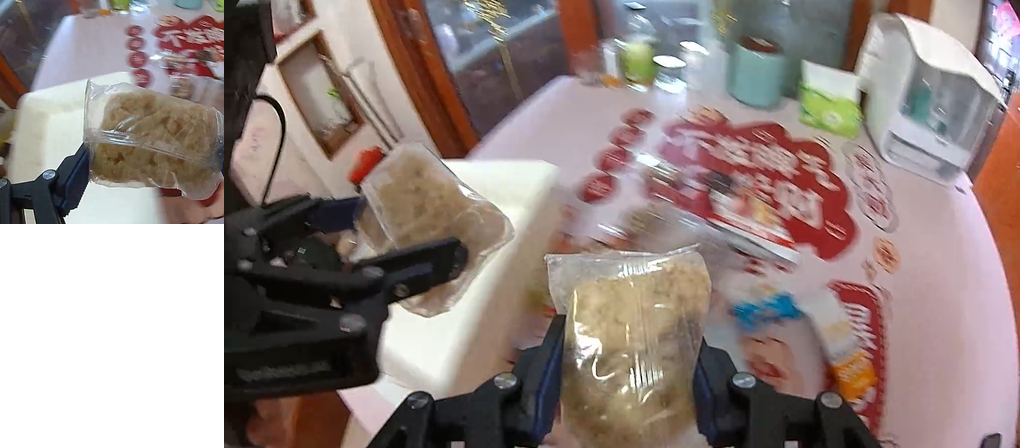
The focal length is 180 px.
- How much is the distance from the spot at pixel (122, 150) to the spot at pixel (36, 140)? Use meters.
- 0.333 m
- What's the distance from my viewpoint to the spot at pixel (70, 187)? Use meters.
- 0.078 m
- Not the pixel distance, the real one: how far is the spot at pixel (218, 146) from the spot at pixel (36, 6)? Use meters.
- 2.018 m
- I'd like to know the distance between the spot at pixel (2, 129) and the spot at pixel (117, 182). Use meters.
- 1.446 m
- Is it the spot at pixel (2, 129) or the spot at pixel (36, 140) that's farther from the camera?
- The spot at pixel (2, 129)
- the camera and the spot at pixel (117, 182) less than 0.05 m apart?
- No
